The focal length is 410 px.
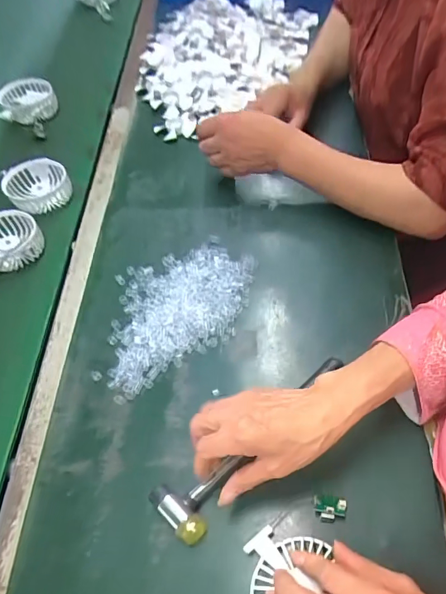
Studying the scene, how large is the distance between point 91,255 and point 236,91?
1.325 feet

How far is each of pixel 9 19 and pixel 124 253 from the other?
656 millimetres

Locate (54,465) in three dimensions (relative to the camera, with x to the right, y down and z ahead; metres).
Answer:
(-0.168, 0.177, 0.425)

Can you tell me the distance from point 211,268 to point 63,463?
0.935 ft

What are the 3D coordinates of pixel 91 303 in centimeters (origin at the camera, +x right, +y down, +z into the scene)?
(-15.9, 2.3, 57.5)

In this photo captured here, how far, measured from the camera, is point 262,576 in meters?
0.288

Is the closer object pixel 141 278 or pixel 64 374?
pixel 64 374

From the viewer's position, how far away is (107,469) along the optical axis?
16.04 inches

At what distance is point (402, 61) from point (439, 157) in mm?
172

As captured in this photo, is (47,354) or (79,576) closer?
(79,576)

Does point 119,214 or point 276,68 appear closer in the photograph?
point 119,214

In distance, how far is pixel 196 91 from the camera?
841 mm

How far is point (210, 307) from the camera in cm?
51.4

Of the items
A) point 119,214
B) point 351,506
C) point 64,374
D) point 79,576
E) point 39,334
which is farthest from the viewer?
point 39,334

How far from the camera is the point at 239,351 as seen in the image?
1.571ft

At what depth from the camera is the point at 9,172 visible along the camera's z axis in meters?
0.731

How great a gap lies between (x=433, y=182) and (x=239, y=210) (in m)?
0.270

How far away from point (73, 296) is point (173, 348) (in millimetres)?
169

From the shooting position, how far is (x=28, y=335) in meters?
0.741

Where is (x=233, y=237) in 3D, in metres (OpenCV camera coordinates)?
(0.021, -0.068, 0.599)

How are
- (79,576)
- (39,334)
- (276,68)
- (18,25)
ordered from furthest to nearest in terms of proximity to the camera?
(18,25) > (276,68) > (39,334) > (79,576)

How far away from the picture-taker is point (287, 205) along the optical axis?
2.113 feet

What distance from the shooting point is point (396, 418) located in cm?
42.0
